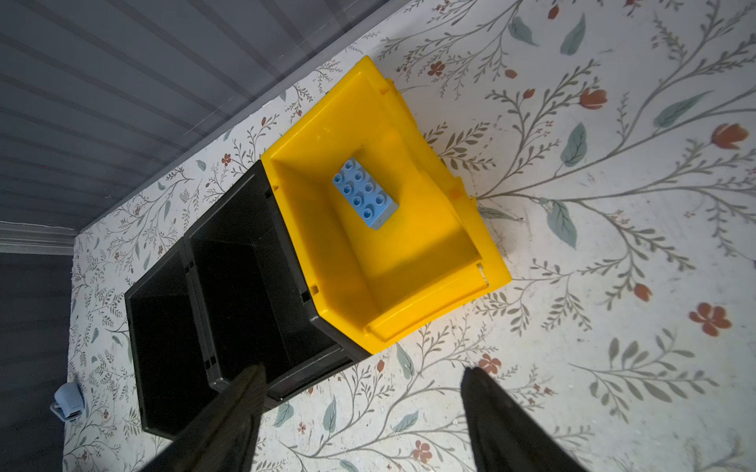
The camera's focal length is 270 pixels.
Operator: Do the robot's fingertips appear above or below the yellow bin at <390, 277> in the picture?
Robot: The robot's fingertips appear below the yellow bin at <390, 277> in the picture.
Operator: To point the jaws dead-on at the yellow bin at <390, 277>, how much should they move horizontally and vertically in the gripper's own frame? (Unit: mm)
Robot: It's 20 mm right and 58 mm down in the gripper's frame.
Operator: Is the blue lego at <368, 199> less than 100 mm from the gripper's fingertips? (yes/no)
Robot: No
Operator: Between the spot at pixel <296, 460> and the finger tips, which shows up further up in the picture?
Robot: The finger tips are further up in the picture.
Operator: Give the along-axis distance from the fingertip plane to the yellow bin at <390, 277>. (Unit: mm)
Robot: Still 140 mm.
